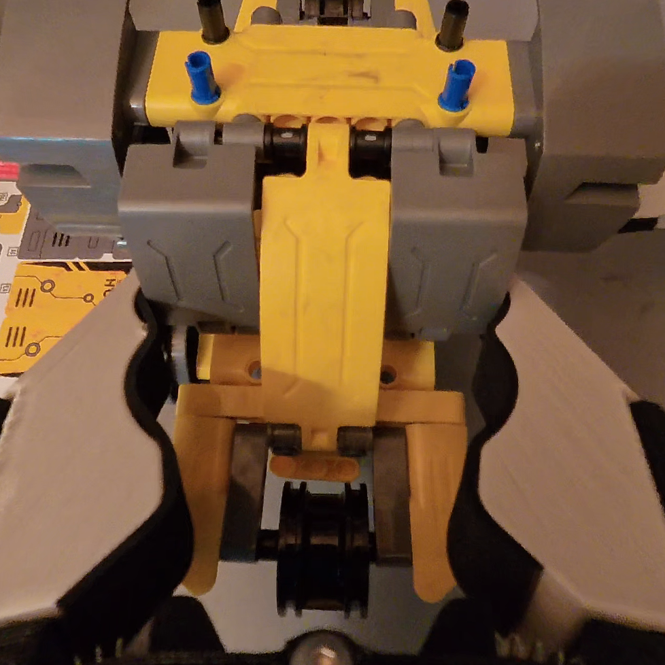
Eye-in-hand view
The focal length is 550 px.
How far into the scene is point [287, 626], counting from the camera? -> About 18.1 cm
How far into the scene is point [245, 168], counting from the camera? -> About 10.0 cm
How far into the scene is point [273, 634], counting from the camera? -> About 18.0 cm
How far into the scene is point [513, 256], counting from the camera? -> About 10.2 cm
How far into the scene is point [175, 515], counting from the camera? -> About 7.2 cm
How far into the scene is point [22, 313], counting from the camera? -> About 22.4 cm
